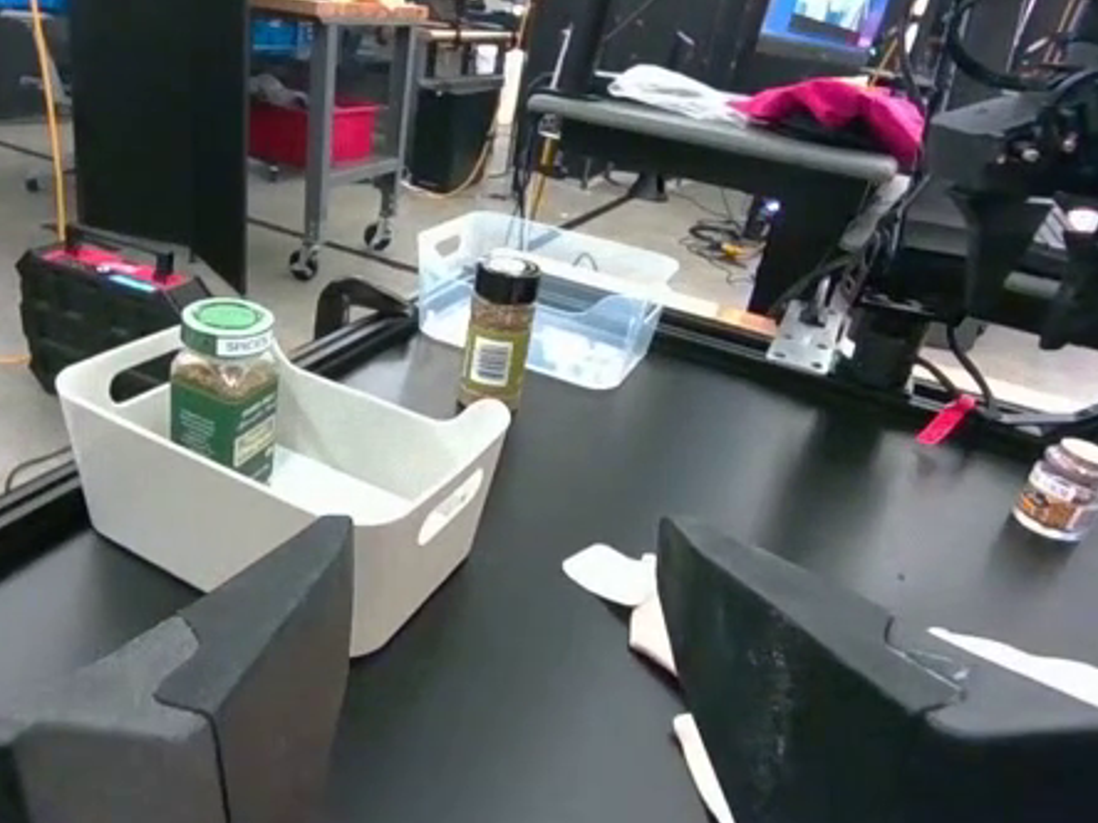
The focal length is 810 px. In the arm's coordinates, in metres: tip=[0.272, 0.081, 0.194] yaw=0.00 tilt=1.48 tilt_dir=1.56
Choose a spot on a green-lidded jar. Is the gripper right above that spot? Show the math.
Green-lidded jar: pixel (226, 387)
Going straight down, the gripper lands: below the image
Gap right in the image ≈ -0.099 m
Gap up in the image ≈ 0.266 m
Image right, in the arm's axes = (cos(yaw), sin(yaw)) = (cos(0.00), sin(0.00)) = (1.000, 0.000)
Image up, in the arm's axes = (-sin(yaw), cos(yaw)) = (0.000, 1.000)
Move = gap right × image right + gap up × image up = -0.099 × (1.000, 0.000) + 0.266 × (0.000, 1.000) = (-0.099, 0.266) m
New position = tip + move = (0.272, 0.081) + (-0.099, 0.266) = (0.173, 0.347) m
Length of the move = √((-0.099)² + 0.266²) = 0.284 m
Lined up (within 0.02 m)? 0.284 ≥ 0.02, so no
